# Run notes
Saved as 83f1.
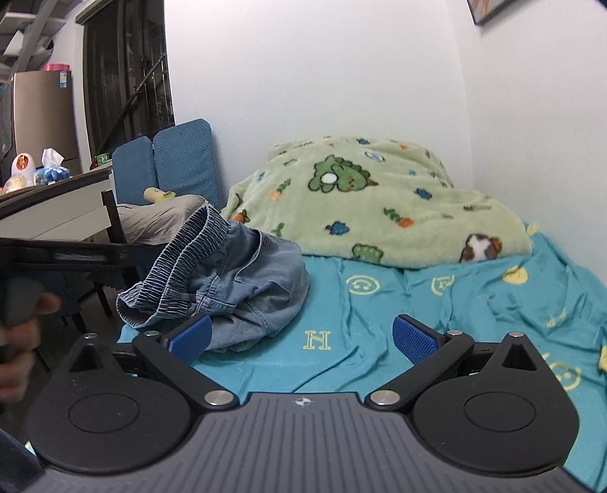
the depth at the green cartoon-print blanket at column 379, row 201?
69.6 centimetres
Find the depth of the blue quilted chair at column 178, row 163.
125.2 centimetres
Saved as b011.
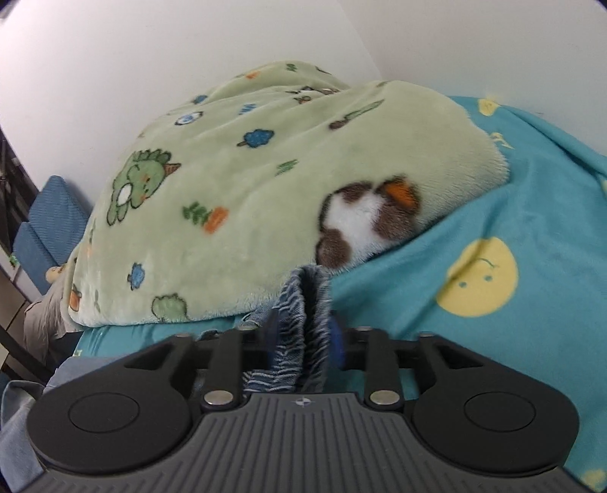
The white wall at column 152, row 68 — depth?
72.2 centimetres
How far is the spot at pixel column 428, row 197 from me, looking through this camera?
20.7 centimetres
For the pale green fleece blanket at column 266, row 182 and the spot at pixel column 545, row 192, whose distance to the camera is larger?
the pale green fleece blanket at column 266, row 182
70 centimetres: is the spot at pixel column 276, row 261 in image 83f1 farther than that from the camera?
no
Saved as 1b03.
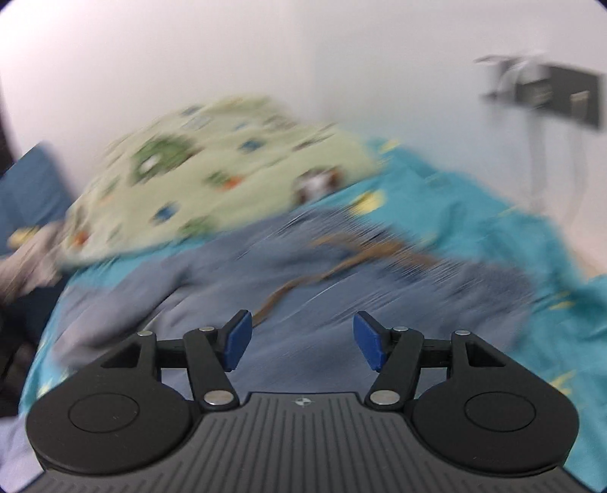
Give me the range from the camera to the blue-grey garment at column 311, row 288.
30.3 centimetres
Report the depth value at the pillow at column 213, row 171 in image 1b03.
60.6 centimetres
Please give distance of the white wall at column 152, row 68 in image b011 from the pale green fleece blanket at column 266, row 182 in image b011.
81.4 centimetres
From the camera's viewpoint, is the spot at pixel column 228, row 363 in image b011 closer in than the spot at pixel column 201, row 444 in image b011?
no
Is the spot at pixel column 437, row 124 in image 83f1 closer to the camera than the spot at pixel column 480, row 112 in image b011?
no
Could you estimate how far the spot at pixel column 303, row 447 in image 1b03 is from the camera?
4.3 centimetres
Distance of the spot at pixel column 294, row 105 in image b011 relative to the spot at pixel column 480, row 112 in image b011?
32.8 centimetres
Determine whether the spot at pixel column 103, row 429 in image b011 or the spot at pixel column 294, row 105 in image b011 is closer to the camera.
the spot at pixel column 103, row 429 in image b011
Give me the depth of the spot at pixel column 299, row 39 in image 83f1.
103.8 centimetres
